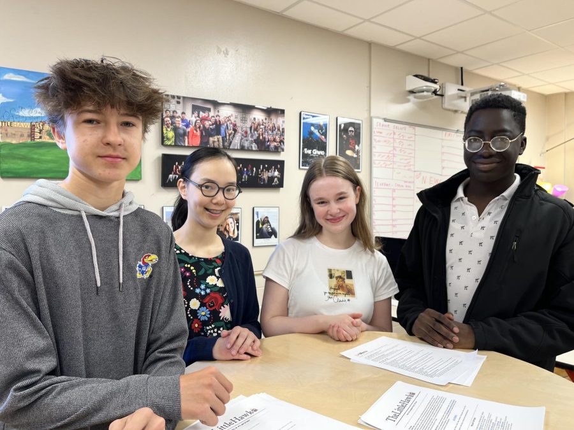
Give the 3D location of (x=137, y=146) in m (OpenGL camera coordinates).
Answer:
(-0.33, 0.15, -0.93)

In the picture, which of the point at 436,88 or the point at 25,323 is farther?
the point at 436,88

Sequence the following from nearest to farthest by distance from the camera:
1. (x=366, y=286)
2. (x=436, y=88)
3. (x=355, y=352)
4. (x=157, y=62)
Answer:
1. (x=355, y=352)
2. (x=366, y=286)
3. (x=157, y=62)
4. (x=436, y=88)

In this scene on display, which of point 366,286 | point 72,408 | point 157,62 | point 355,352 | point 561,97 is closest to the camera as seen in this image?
point 72,408

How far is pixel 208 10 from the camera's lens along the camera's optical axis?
2.88 m

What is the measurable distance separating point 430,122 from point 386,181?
94 cm

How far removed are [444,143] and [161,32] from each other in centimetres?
312

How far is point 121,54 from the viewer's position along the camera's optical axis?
8.40ft

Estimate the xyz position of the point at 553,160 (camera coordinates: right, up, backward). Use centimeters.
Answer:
(367, 75, -571)

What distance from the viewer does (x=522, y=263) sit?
1377 millimetres

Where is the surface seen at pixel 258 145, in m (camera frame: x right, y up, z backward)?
(-0.22, 0.53, -3.14)

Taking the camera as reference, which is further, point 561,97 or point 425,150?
point 561,97

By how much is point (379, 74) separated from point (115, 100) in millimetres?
3449

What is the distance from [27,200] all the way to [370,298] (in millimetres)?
1249

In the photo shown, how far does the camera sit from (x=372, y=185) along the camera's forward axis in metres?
3.89

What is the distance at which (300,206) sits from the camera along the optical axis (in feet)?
6.17

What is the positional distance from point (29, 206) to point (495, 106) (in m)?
1.47

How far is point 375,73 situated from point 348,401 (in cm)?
349

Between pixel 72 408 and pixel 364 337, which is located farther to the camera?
pixel 364 337

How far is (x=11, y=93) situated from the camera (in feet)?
7.29

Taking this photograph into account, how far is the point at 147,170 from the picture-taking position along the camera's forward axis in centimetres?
269

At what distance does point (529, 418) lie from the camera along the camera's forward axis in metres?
0.87

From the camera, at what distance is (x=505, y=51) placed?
4039mm
